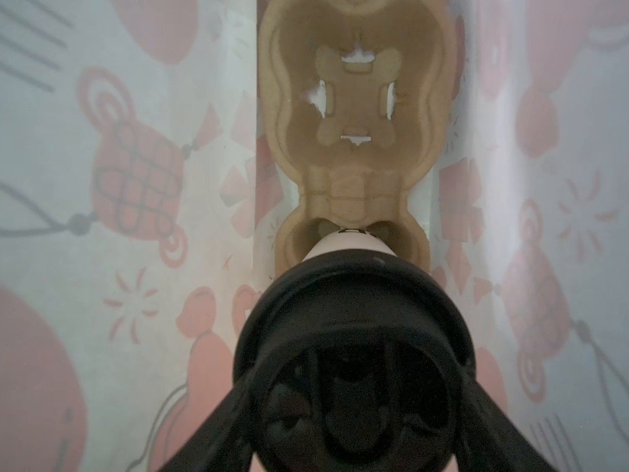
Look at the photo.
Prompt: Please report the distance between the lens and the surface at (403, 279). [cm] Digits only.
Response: 8.5

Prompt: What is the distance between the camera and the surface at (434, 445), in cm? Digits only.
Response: 7.4

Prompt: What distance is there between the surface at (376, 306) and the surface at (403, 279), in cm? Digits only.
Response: 1.5

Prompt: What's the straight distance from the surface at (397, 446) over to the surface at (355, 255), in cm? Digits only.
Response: 5.4

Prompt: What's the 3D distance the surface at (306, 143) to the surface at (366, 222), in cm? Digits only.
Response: 5.9

